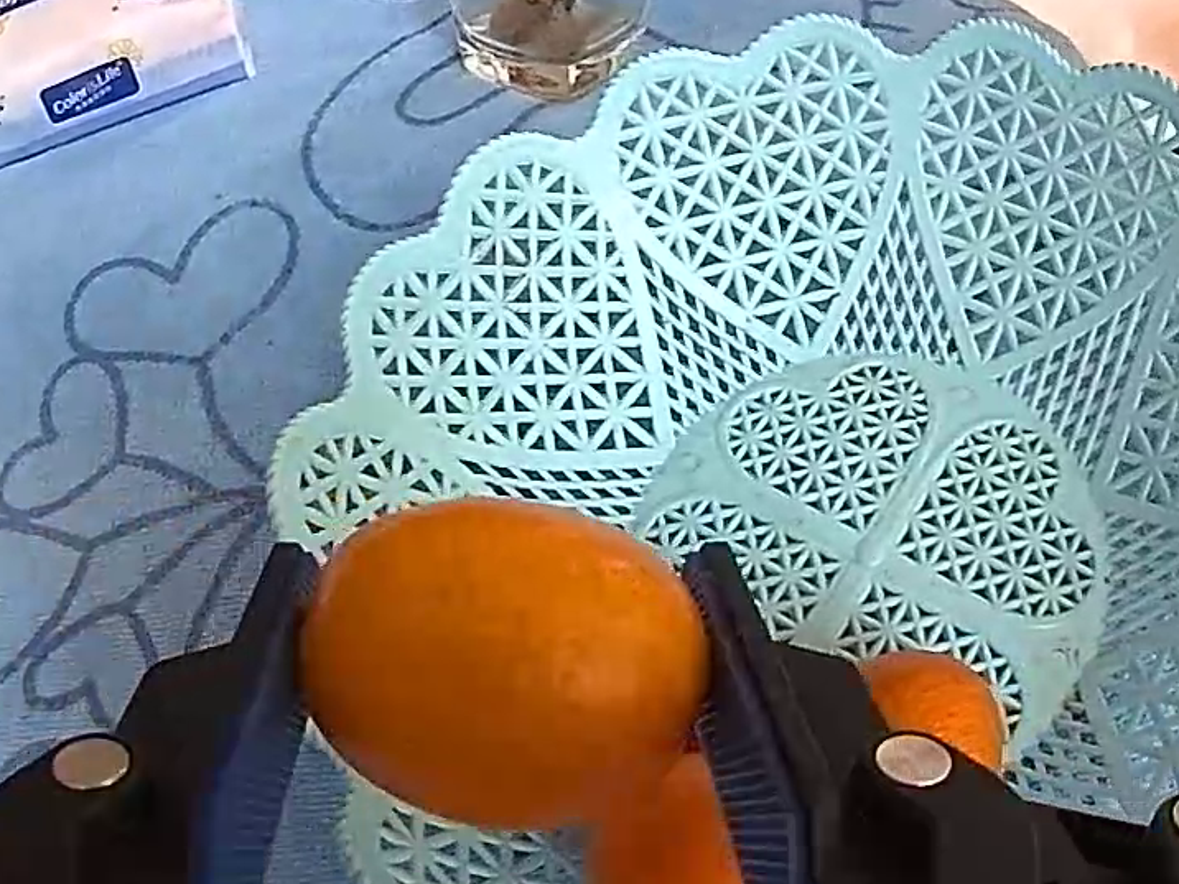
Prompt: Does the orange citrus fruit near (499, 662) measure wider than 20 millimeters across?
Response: yes

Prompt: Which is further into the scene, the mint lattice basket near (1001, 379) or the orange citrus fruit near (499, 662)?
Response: the mint lattice basket

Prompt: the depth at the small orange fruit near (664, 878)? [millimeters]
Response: 127 millimeters

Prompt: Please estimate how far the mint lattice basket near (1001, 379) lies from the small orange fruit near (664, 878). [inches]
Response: 5.6 inches

